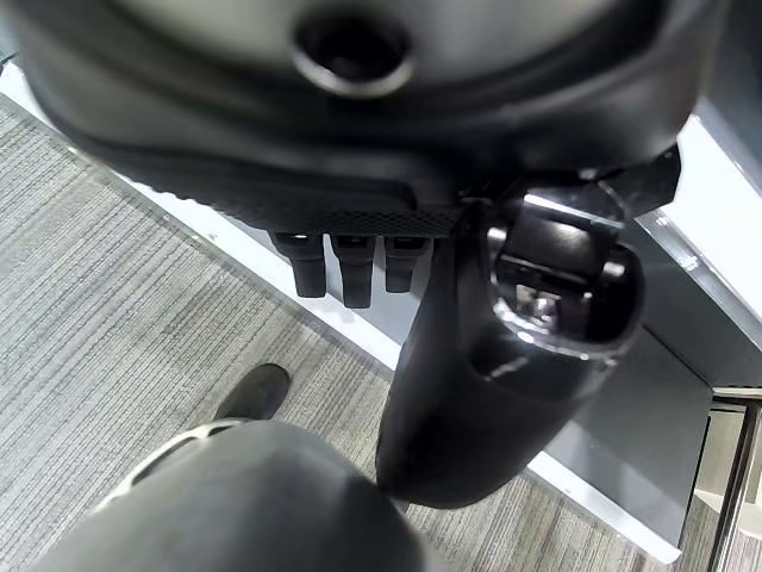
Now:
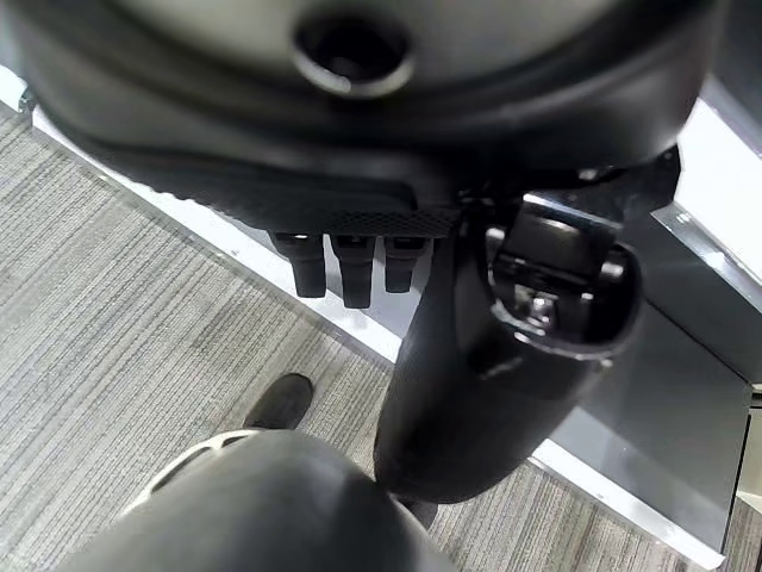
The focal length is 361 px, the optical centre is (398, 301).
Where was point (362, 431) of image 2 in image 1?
[338, 424]
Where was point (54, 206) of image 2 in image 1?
[19, 179]
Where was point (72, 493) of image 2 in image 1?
[31, 481]
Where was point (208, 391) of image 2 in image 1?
[180, 379]
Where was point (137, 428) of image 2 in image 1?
[102, 415]
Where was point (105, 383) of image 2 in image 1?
[69, 367]
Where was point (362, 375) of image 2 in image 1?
[340, 368]
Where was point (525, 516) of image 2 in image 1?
[495, 510]
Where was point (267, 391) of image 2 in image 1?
[241, 381]
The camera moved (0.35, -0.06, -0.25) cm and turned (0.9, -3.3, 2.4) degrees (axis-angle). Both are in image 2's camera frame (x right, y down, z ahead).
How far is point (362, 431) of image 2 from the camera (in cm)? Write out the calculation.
In image 1: (338, 424)
Lens distortion: small
With the camera's turn undone = (338, 424) rotated by (-0.9, 3.3, -2.4) degrees = (364, 431)
Parallax in x = 364 - 362 = 2 px, too small to triangulate
Depth ≈ 58.5 cm
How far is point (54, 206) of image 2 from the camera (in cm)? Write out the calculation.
In image 1: (19, 179)
Lens distortion: small
With the camera's turn undone = (19, 179) rotated by (-0.9, 3.3, -2.4) degrees = (58, 206)
Parallax in x = 58 - 54 = 4 px, too small to triangulate
Depth ≈ 52.3 cm
